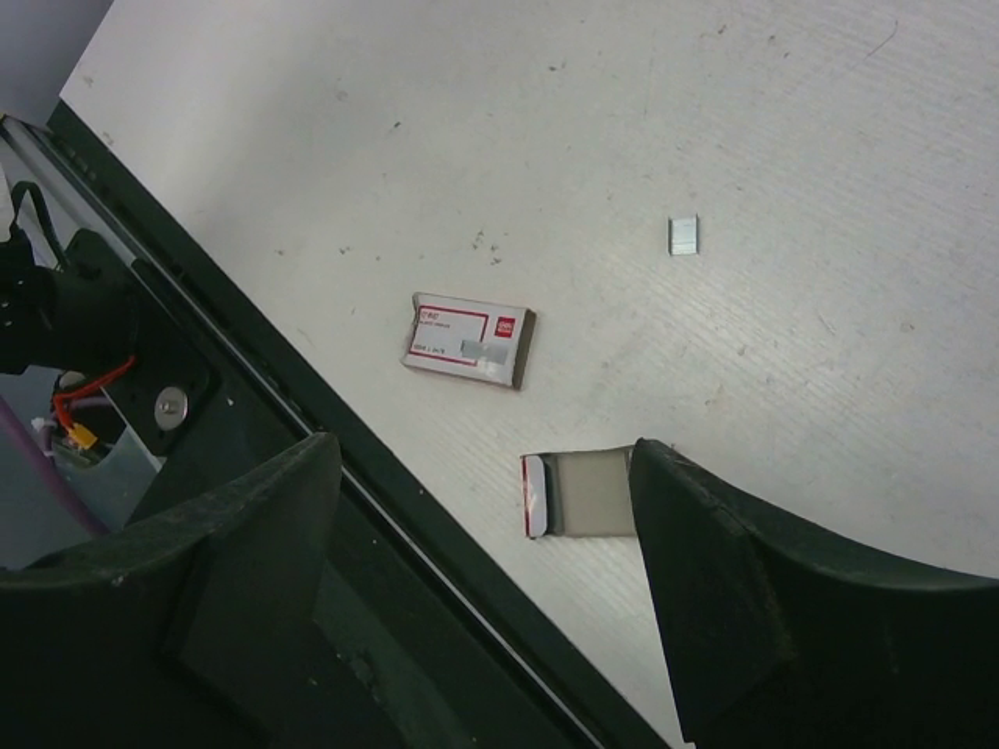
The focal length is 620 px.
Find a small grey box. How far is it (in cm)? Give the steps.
Pixel: (581, 496)
Edges: (575, 451), (580, 536)
Size in pixels = √((580 - 575)² + (536 - 451)²) = 85 px
Real size ≈ 3.9 cm
Distance from the camera = focal length · real size / size in pixels = 620 · 3.9 / 85 = 28.4 cm
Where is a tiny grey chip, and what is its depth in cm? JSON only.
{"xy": [684, 236], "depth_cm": 28.2}
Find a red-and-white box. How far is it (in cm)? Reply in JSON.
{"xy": [469, 344], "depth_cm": 30.7}
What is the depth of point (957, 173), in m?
0.241
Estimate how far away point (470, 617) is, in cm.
30.2
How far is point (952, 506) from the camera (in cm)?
22.5
